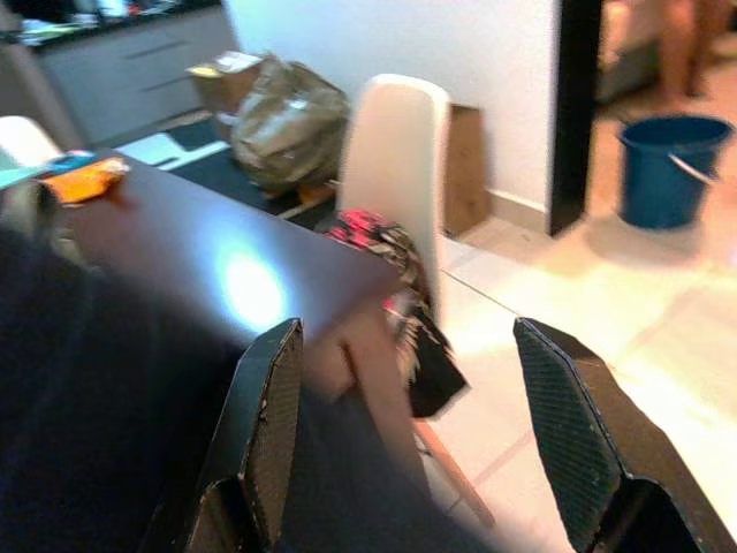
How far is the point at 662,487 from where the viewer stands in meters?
0.07

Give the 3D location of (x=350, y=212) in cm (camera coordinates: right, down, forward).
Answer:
(-2.4, -9.8, 76.5)

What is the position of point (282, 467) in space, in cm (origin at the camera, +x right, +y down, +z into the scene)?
(-1.5, 3.5, 8.4)

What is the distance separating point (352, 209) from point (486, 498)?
58.8 cm

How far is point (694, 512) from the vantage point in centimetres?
6.5

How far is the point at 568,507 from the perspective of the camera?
0.08 metres

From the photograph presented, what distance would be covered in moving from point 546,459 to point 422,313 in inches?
20.14

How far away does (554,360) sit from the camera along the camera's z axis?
0.09 meters

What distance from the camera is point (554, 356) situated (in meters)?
0.09

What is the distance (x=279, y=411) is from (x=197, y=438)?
1.5 centimetres

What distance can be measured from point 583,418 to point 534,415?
24 millimetres

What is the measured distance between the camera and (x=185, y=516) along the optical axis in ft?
0.21

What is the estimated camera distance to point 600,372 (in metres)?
0.09

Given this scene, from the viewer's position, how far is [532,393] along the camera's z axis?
0.10 m

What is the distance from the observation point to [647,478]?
66 mm

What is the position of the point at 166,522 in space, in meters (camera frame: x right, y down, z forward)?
(-0.027, 0.034, 0.064)
